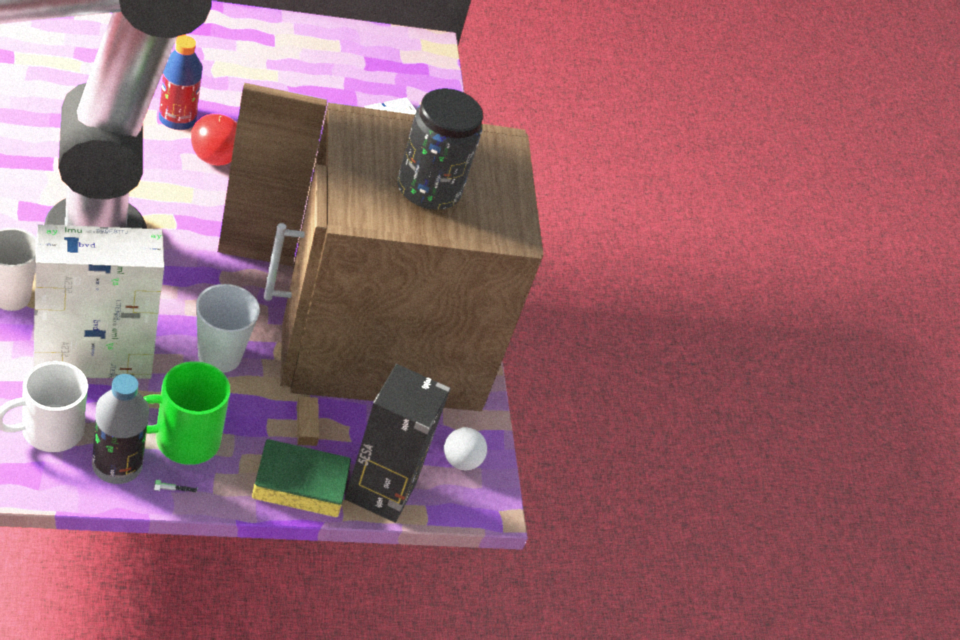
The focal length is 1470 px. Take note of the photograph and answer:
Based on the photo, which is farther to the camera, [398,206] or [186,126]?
[186,126]

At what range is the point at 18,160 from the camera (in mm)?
2148

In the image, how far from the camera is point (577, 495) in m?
2.89

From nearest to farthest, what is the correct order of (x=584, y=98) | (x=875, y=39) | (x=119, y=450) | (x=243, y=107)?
1. (x=119, y=450)
2. (x=243, y=107)
3. (x=584, y=98)
4. (x=875, y=39)

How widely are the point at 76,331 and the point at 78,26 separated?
73.0 centimetres

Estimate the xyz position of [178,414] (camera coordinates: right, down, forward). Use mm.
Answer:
(-370, 116, 1799)

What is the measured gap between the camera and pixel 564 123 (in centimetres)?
364.2

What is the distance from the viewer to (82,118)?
74.01 inches

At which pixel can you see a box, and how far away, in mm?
[98, 298], 1810 mm

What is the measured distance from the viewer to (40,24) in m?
2.35

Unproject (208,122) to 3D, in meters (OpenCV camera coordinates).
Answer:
(-0.406, -0.295, 2.193)

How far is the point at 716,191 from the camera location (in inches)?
142.09

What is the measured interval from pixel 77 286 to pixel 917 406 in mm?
2108

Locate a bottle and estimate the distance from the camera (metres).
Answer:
[120,432], 1.749 metres

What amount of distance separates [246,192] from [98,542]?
856mm

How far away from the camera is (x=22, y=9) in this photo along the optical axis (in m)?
1.72

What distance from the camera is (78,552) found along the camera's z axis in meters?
2.55

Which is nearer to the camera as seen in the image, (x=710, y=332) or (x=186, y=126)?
(x=186, y=126)

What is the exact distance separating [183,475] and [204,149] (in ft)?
1.84
